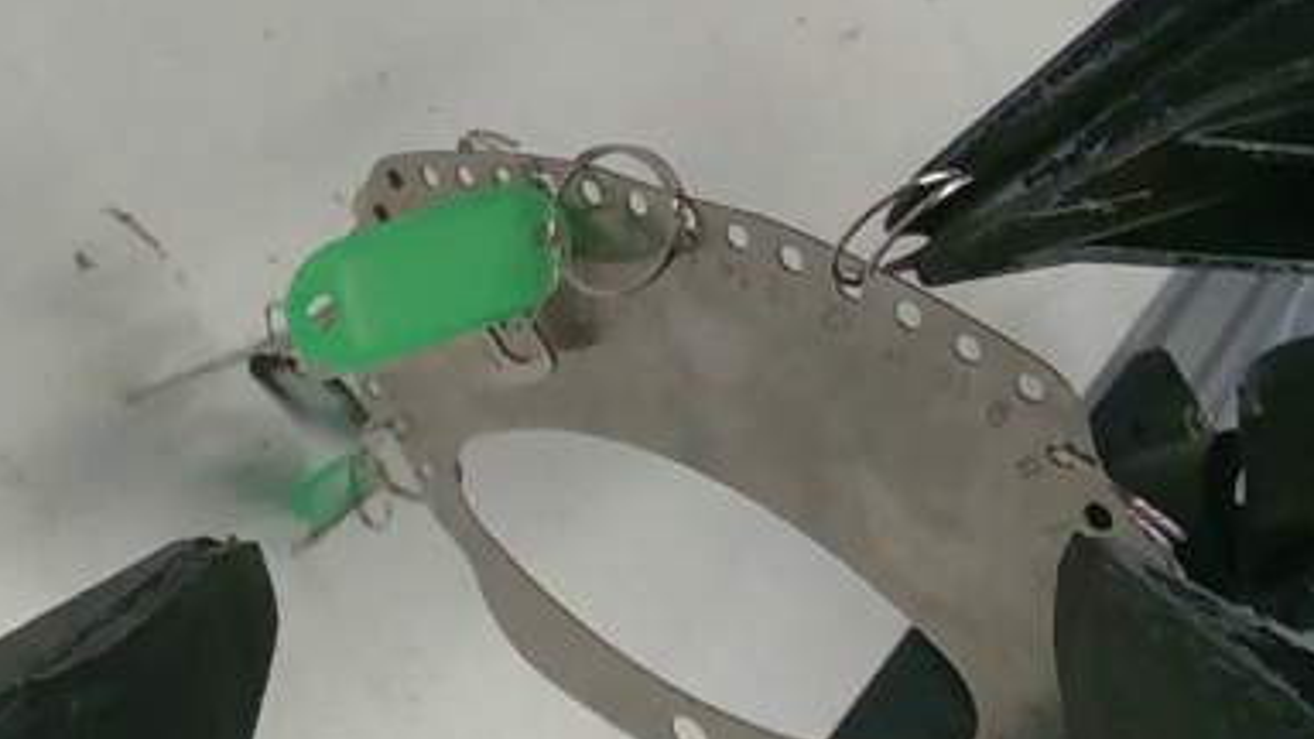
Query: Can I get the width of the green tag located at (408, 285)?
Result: Approximately 21 millimetres.
